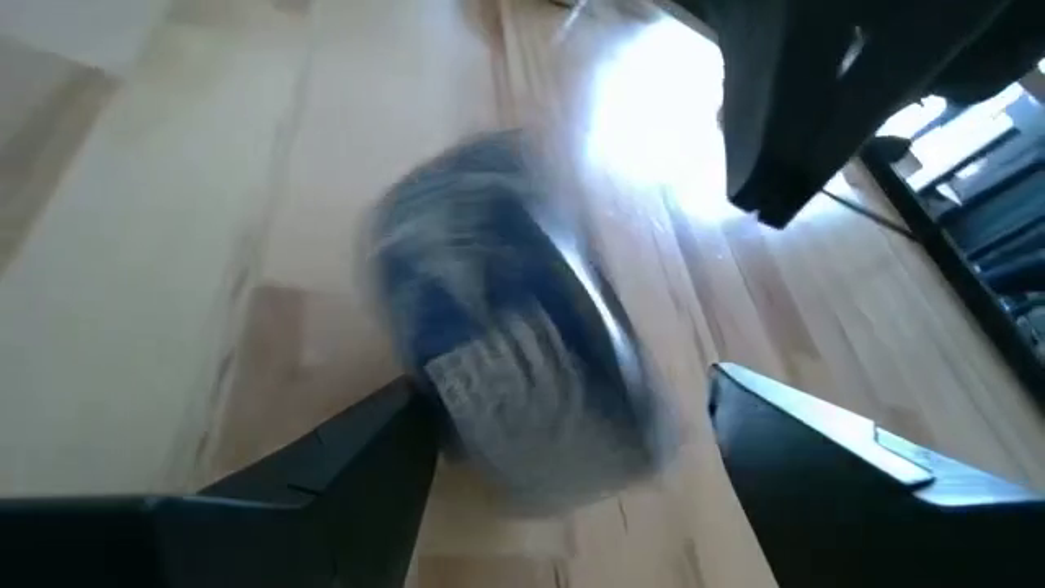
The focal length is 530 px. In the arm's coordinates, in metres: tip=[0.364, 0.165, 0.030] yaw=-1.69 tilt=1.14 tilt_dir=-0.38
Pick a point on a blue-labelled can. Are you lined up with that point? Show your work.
Blue-labelled can: pixel (515, 384)
Where the gripper would land if lowered straight down: (584, 385)
Offset right in the image ≈ -0.020 m
Offset up in the image ≈ -0.009 m
Image right, in the arm's axes = (cos(yaw), sin(yaw)) = (cos(-1.69), sin(-1.69)) = (-0.119, -0.993)
Image up, in the arm's axes = (-sin(yaw), cos(yaw)) = (0.993, -0.119)
Move = offset right × image right + offset up × image up = -0.020 × (-0.119, -0.993) + (-0.009) × (0.993, -0.119) = (-0.007, 0.021) m
New position = tip + move = (0.364, 0.165) + (-0.007, 0.021) = (0.357, 0.186) m
Length of the move = √((-0.007)² + 0.021²) = 0.022 m
Lined up (within 0.02 m)? 0.022 ≥ 0.02, so no
